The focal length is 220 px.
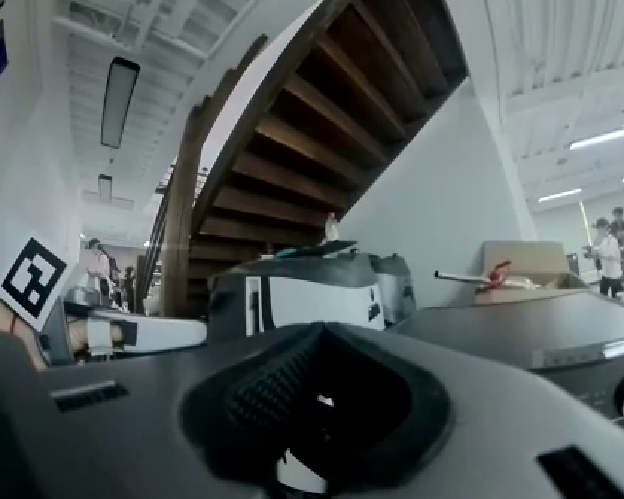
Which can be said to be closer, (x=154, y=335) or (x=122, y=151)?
(x=154, y=335)

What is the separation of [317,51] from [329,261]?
1.050 meters

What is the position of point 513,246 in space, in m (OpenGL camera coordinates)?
(1.378, -0.030, -1.225)

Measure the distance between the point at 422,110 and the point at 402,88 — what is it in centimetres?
36.2

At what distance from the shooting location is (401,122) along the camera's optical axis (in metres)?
1.614

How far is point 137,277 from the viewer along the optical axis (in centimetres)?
257.4

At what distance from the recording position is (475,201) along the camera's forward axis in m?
1.431

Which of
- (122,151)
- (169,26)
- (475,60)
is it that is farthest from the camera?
(122,151)

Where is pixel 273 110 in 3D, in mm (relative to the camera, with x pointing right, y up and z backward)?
(-237, 794, -1139)

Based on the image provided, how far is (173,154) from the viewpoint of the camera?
7.258ft

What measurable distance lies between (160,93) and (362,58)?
1831 mm

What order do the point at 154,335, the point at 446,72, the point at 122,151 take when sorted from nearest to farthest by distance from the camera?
the point at 154,335, the point at 446,72, the point at 122,151

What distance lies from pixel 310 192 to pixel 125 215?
455.5cm

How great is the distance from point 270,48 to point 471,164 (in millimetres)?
1689

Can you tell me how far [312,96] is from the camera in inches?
42.95

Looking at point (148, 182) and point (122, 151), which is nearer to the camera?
point (122, 151)

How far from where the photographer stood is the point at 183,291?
1402mm

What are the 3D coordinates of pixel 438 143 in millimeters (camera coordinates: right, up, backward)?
(1059, 859, -1565)

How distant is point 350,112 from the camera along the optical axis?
1.383 meters

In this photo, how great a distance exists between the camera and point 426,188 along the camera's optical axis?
1645 mm

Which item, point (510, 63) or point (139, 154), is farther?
point (139, 154)

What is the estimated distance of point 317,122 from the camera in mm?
1270

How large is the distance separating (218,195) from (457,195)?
1.748 metres
